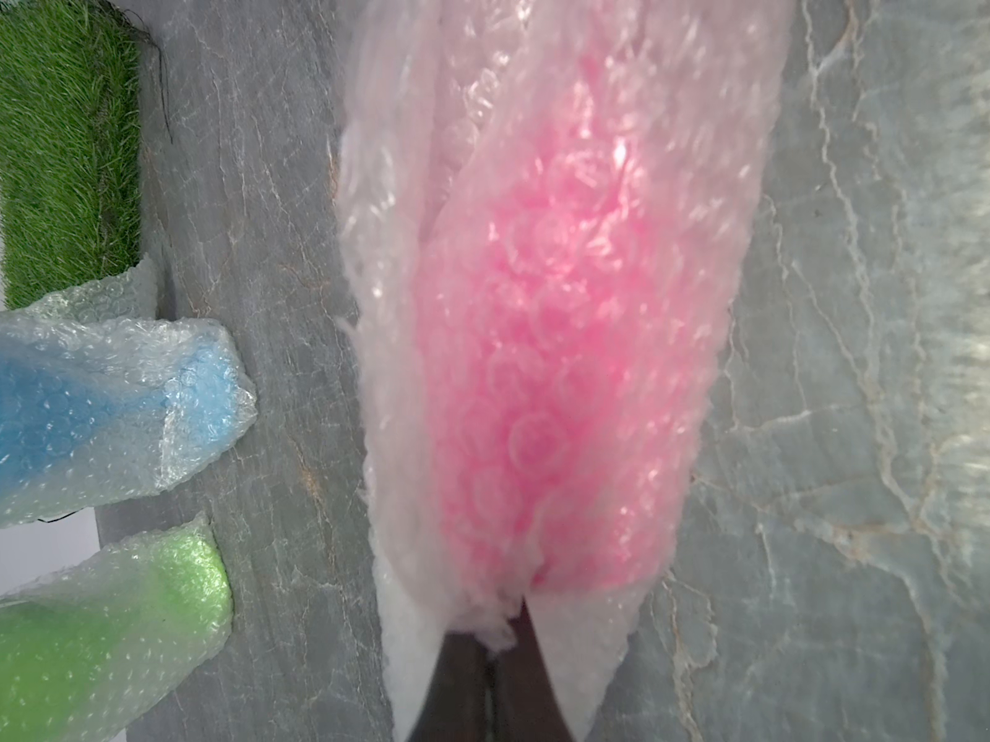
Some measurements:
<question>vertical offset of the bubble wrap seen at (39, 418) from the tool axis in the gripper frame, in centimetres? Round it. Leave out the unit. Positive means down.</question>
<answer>3</answer>
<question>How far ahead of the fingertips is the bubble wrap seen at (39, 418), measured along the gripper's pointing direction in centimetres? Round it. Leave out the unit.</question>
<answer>12</answer>
